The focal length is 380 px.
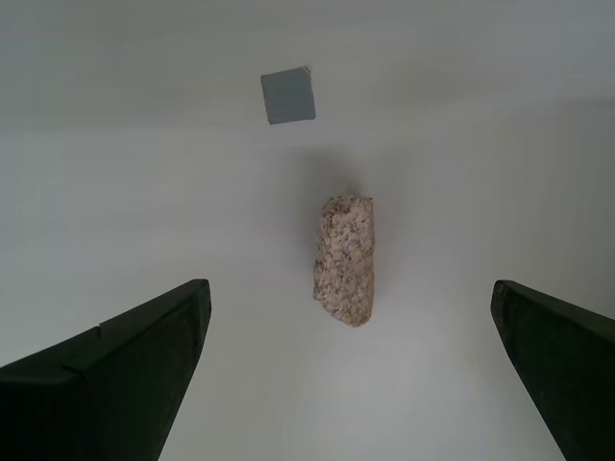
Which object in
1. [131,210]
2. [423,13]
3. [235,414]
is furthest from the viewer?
[235,414]

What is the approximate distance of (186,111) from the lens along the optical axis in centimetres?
18.2

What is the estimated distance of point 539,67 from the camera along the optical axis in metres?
0.18

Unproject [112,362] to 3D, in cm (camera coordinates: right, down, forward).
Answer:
(-3.5, 2.2, 6.4)

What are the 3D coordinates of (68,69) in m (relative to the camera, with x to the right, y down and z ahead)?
(-0.119, -0.079, 0.178)

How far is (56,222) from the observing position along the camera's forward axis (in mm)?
195

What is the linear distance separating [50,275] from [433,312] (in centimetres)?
20.9

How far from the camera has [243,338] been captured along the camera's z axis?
0.21 meters

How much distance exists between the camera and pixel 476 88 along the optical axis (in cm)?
17.9

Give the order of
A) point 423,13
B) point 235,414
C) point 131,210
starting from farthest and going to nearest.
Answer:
point 235,414 → point 131,210 → point 423,13

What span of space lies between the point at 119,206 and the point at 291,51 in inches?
4.59

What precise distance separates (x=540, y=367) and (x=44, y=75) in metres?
0.23

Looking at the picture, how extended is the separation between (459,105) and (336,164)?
0.216 ft

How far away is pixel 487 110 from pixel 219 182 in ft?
0.45

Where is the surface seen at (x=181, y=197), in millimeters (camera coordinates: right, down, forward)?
(-69, -19, 191)

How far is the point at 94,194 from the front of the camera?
0.19 m

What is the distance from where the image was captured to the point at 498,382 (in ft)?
0.69

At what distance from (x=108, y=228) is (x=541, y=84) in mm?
228

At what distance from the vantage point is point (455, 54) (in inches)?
6.91

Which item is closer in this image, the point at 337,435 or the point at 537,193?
the point at 537,193

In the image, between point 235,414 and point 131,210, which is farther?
point 235,414

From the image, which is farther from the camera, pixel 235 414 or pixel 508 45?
pixel 235 414

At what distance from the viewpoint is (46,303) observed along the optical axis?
0.669ft
